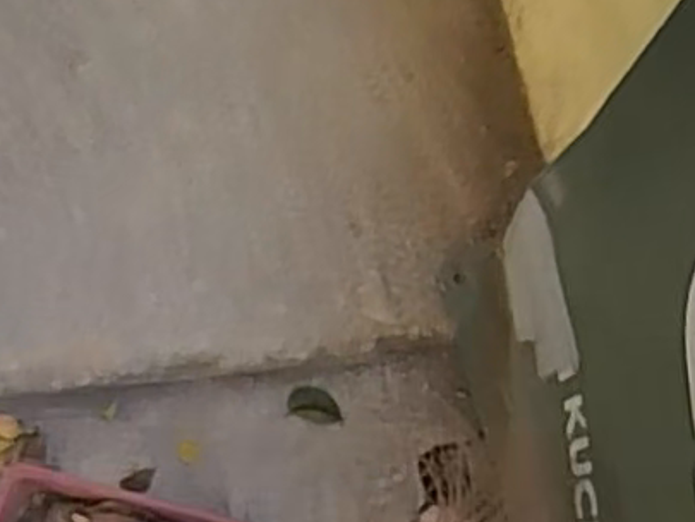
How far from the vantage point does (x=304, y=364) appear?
1.058 meters

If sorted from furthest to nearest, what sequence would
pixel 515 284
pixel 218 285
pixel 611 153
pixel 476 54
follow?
pixel 476 54 → pixel 218 285 → pixel 515 284 → pixel 611 153

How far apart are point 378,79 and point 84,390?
0.486 meters

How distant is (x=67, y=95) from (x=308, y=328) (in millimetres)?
390

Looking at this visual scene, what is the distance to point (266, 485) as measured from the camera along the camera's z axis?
1.055m

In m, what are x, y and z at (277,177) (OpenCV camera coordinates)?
(-0.080, -0.094, 1.113)

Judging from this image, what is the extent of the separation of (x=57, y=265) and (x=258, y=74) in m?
0.323

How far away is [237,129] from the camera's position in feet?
3.686

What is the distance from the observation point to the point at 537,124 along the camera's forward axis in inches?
44.10

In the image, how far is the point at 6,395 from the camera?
39.56 inches

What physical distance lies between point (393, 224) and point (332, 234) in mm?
69

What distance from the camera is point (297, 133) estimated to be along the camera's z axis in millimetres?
1131

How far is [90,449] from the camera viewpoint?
1.042m

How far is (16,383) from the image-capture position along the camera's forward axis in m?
1.001

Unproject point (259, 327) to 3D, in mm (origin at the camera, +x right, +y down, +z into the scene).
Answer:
(-93, 68, 1046)

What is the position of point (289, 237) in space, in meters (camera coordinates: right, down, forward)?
(-0.065, -0.026, 1.086)

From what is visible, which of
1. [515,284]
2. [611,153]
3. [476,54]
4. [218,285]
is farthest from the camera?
[476,54]

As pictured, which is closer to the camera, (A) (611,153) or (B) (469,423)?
(A) (611,153)

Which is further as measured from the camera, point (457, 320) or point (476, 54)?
point (476, 54)

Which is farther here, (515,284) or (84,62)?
(84,62)

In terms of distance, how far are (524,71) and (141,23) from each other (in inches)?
18.03

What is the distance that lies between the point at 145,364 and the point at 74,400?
0.304ft

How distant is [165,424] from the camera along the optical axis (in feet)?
3.460
